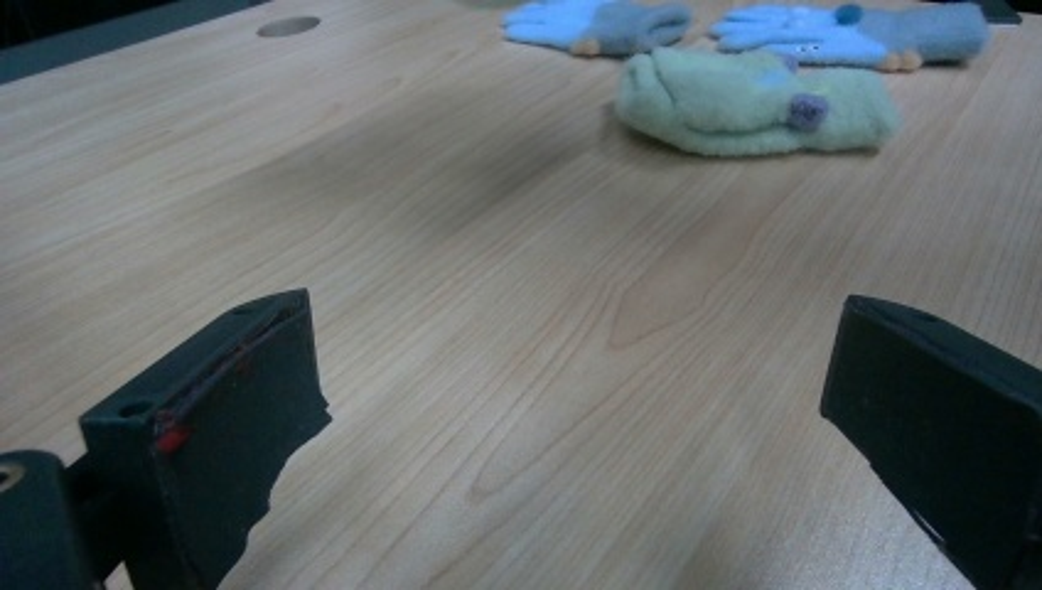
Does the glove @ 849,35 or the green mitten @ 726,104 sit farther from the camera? the glove
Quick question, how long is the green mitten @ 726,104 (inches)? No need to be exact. 5 in
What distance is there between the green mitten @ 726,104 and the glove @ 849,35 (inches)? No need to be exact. 6 in
